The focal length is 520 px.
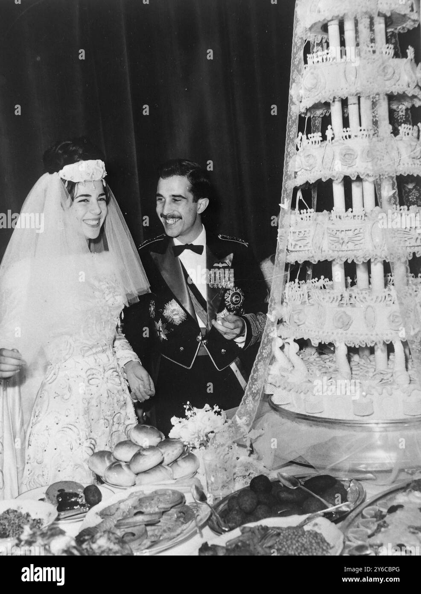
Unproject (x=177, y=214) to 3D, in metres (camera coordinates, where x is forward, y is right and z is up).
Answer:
(2.68, -0.17, 0.42)

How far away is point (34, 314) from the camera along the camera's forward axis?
2471mm

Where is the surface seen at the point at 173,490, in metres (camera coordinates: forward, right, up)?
(2.13, -0.15, -0.79)

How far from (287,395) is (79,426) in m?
1.00

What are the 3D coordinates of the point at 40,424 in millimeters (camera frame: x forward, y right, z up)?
(2459, -803, -603)

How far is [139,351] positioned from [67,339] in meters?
0.38

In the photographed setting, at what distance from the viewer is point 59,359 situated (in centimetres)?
250

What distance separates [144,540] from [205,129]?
6.30 ft

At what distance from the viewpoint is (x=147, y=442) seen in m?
2.40

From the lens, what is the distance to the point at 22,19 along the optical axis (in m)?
2.57

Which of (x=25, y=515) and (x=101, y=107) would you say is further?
(x=101, y=107)

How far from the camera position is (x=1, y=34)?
257 centimetres

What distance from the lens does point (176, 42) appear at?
262 centimetres

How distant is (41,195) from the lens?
250cm

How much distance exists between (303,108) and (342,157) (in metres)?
0.35

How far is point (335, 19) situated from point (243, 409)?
174 cm

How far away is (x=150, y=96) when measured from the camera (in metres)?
2.63

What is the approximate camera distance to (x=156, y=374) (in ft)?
8.93

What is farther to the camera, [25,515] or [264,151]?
[264,151]

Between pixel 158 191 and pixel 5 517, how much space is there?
5.40ft

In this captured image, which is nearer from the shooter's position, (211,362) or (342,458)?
(342,458)
